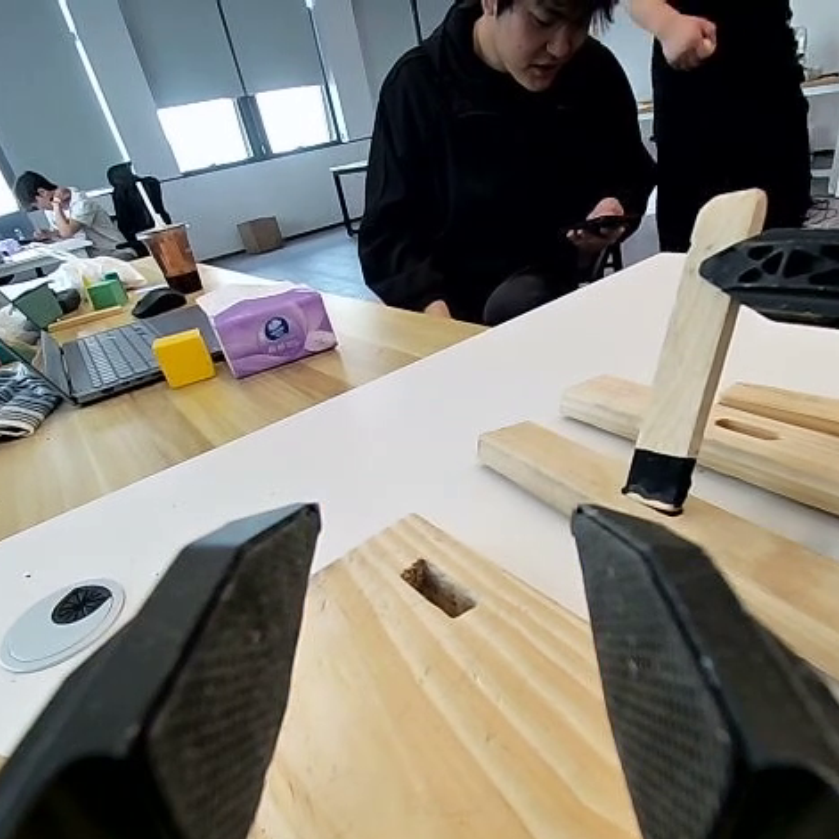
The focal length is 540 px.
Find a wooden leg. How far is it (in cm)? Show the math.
Pixel: (702, 325)
Edge pixels: (651, 506), (738, 192)
Span in pixels = sqrt((738 - 651)**2 + (506 - 192)**2) = 326 px
Physical span ~ 13.1 cm
Depth = focal length * physical span / span in pixels = 540 * 13.1 / 326 = 21.7 cm
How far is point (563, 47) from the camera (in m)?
0.85
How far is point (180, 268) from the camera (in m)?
1.07
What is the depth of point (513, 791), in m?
0.15
